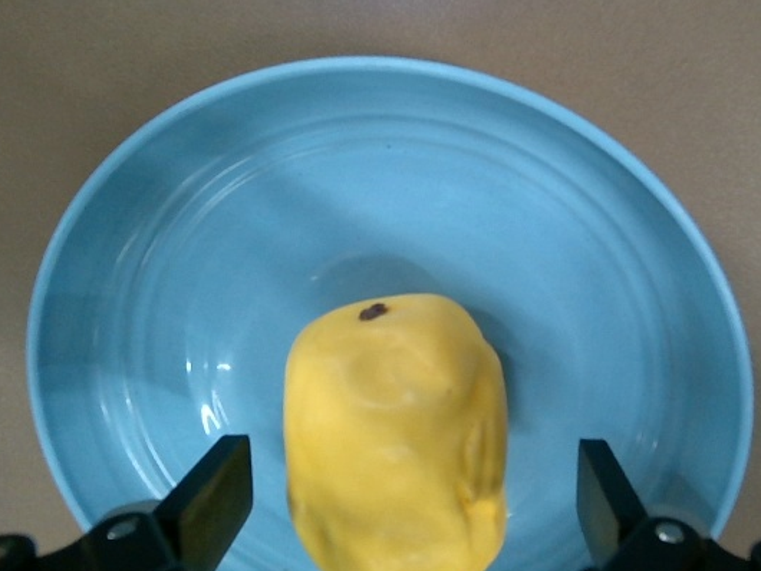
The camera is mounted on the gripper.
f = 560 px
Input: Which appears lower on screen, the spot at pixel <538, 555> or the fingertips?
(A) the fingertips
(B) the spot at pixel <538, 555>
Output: B
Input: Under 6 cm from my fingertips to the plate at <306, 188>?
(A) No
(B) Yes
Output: A
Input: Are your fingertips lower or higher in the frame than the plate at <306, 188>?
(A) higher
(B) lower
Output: B
